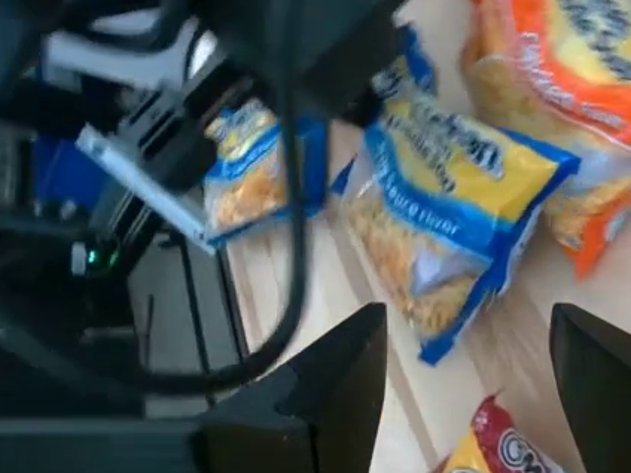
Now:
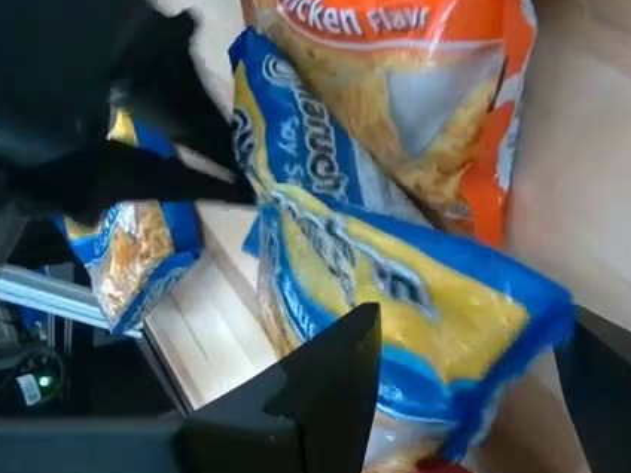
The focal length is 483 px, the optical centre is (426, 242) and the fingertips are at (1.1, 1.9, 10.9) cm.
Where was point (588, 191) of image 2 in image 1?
out of view
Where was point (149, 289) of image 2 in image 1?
[262, 221]
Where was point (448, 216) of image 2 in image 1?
[561, 242]
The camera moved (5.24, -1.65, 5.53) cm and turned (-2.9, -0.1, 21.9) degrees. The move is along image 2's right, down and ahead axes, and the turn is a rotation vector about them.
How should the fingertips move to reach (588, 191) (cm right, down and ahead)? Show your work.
In image 1: out of view, so can't triangulate
Depth ≈ 13.2 cm
Right of the camera = (x − centre x) × depth ÷ focal length = (588 − 426) × 13.2 ÷ 483 = 4.4 cm
Down from the camera = (y − centre y) × depth ÷ focal length = (191 − 242) × 13.2 ÷ 483 = -1.4 cm
Offset = (right, down, depth) − fingertips = (4.4, -1.4, 13.2) − (1.1, 1.9, 10.9) = (3.3, -3.3, 2.3) cm
Would the fingertips close on that exact spot? no
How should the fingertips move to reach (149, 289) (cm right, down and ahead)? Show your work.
In image 1: (262, 221)
Lens distortion: small
With the camera's turn undone = (262, 221) rotated by (2.9, 0.1, -21.9) degrees = (262, 260)
Shift in x = 262 − 149 = 113 px
Pixels from centre = 262 − 426 = -164 px
Depth = (focal length × move right − pixels from centre × move ahead) ÷ shift = (483 × 5.24 − (-164) × 5.53) ÷ 113 = (2530.92 − (-906.92)) ÷ 113 = 3437.84 ÷ 113 = 30.4 cm
Right of the camera ≈ -17.6 cm
Down from the camera ≈ 3.0 cm
Offset = (right, down, depth) − fingertips = (-17.6, 3.0, 30.4) − (1.1, 1.9, 10.9) = (-18.7, 1.1, 19.5) cm
Would the fingertips close on that exact spot? no
